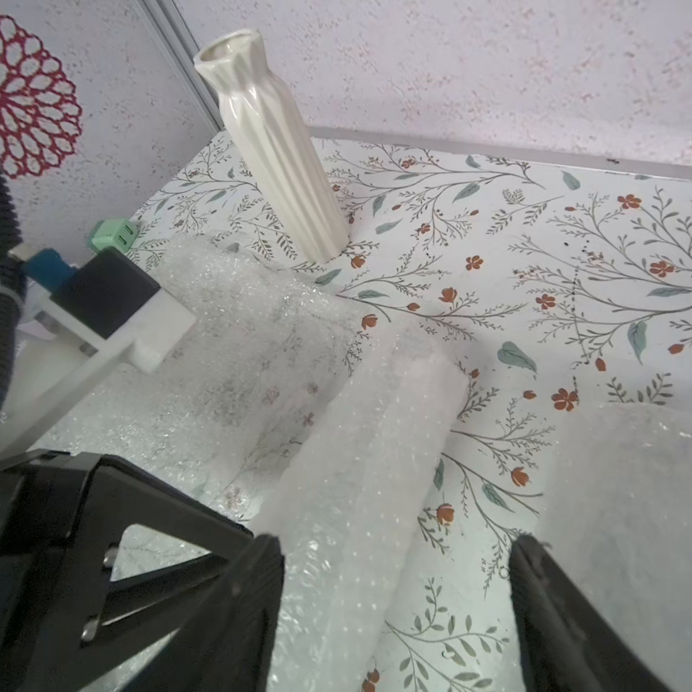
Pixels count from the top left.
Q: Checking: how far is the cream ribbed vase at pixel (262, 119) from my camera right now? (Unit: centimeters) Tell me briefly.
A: The cream ribbed vase at pixel (262, 119) lies at roughly 29.4cm from the camera.
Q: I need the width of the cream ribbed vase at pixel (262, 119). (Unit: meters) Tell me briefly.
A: The real width of the cream ribbed vase at pixel (262, 119) is roughly 0.056m.
